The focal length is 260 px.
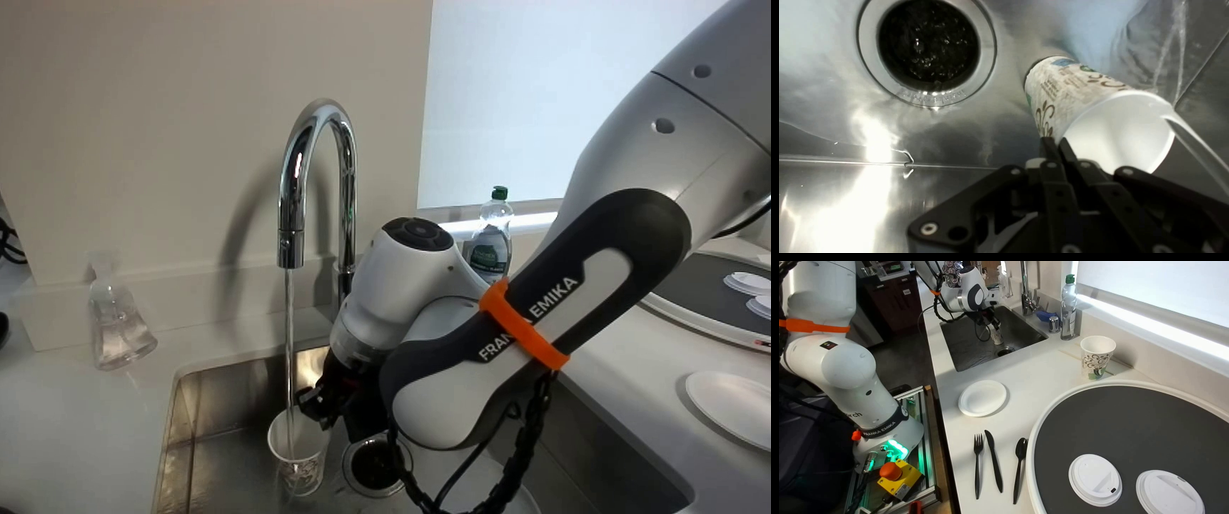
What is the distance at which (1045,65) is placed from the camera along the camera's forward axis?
22.9 centimetres

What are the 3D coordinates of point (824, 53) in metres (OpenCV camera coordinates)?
(-0.153, -0.062, 0.217)

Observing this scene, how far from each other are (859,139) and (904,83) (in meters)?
0.08

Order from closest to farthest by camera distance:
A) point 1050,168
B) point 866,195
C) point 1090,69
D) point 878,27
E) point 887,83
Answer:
point 1050,168 < point 1090,69 < point 878,27 < point 887,83 < point 866,195

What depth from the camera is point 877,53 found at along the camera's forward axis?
22.6 cm

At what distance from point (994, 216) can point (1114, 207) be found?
50mm

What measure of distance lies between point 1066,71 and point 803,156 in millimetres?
278

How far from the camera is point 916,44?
23.8 cm

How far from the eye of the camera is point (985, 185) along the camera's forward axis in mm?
109

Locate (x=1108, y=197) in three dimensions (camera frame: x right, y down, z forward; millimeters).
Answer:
(38, 26, 95)

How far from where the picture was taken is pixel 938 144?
0.963 ft

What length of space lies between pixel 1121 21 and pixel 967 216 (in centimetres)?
23.7

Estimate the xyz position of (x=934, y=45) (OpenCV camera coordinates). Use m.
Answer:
(-0.067, -0.077, 0.241)

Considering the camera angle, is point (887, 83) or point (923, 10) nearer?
point (923, 10)

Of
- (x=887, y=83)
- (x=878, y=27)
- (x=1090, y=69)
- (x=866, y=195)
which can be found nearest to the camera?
(x=1090, y=69)

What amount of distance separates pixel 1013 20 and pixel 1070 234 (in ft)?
0.66

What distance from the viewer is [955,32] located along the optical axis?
236 mm

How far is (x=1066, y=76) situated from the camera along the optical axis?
0.18m

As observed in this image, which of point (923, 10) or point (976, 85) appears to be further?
point (976, 85)

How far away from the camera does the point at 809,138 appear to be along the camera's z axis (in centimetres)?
26.0

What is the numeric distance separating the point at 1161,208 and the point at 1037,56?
18.3 cm

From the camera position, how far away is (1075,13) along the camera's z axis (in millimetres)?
234
